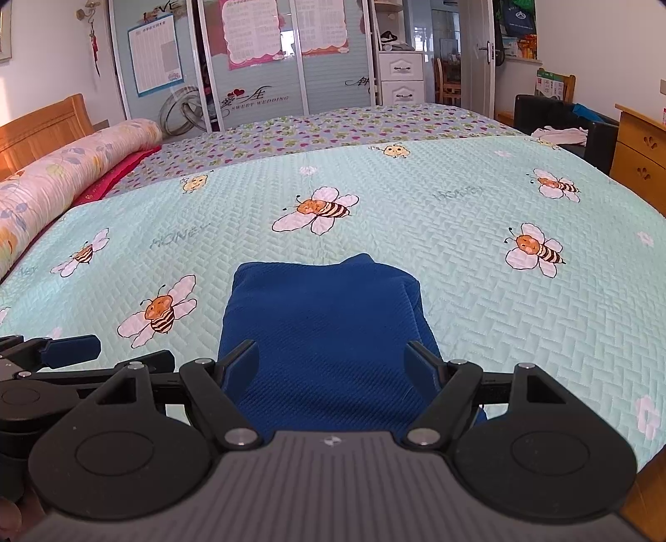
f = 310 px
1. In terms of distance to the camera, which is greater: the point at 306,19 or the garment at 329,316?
The point at 306,19 is further.
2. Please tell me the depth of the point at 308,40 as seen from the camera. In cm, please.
I'd say 184.3 centimeters.
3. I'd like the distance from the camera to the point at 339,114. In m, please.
Its depth is about 1.330 meters.
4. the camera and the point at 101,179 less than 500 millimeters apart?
no
